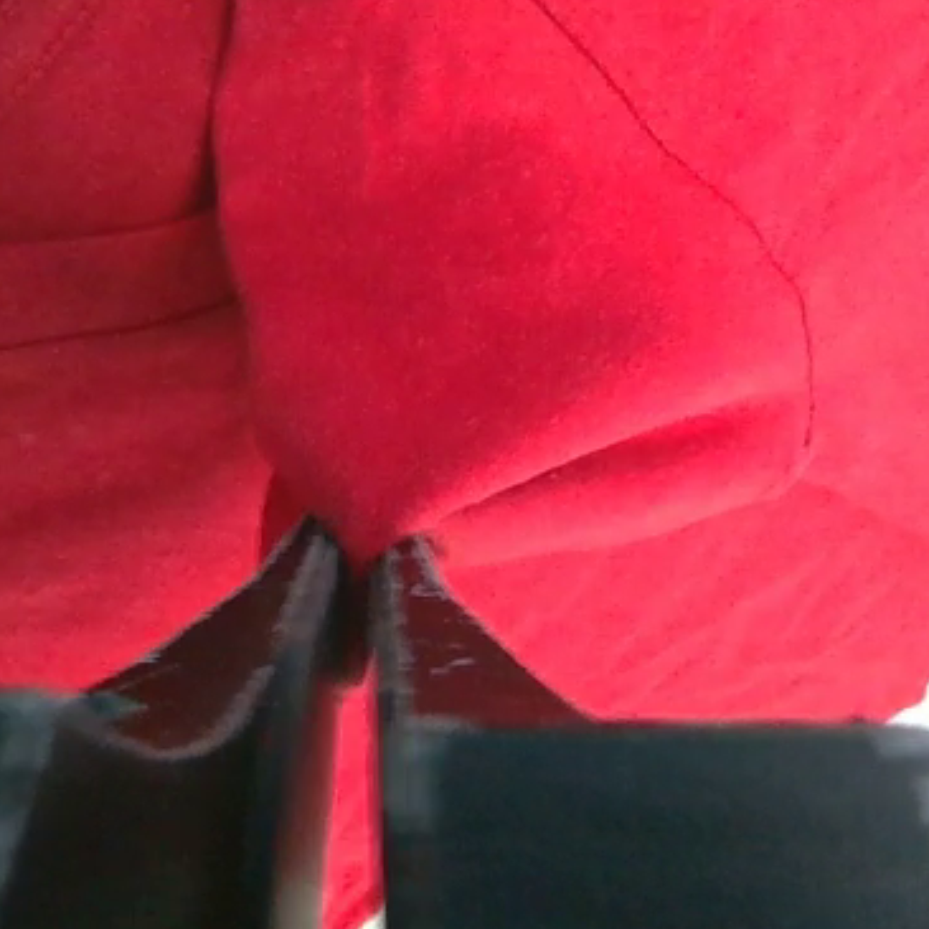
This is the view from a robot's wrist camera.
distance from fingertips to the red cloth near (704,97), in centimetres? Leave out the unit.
14.3
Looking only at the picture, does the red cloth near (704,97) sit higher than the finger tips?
yes
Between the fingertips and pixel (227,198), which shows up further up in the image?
pixel (227,198)
